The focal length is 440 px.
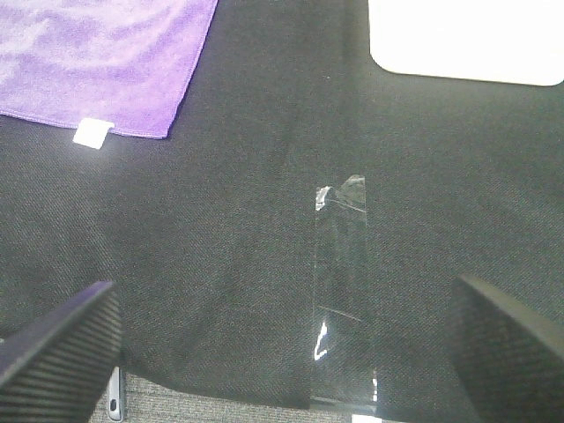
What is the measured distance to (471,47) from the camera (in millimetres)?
506

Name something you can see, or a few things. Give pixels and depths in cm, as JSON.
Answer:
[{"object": "tag", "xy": [91, 134], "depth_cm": 41.2}]

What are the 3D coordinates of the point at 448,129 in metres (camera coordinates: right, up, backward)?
(0.165, 0.066, -0.438)

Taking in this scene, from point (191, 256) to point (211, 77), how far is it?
0.205 meters

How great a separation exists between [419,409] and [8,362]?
28.7 cm

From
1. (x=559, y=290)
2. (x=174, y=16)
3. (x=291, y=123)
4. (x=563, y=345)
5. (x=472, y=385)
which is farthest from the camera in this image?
(x=174, y=16)

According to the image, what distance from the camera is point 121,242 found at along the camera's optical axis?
0.354m

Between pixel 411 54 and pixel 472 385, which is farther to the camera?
pixel 411 54

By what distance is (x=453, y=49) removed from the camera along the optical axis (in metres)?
0.502

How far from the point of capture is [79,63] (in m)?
0.463

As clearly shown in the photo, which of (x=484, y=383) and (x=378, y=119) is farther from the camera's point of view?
(x=378, y=119)

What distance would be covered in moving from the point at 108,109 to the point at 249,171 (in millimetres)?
155

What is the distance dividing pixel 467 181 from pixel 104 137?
33.6cm

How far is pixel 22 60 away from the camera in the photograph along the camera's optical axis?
46.0 cm

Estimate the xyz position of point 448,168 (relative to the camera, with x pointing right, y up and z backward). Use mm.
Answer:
(154, 25, -411)

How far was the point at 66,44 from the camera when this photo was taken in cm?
47.7

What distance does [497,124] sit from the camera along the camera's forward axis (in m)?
0.444

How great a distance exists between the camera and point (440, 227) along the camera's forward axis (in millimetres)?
376
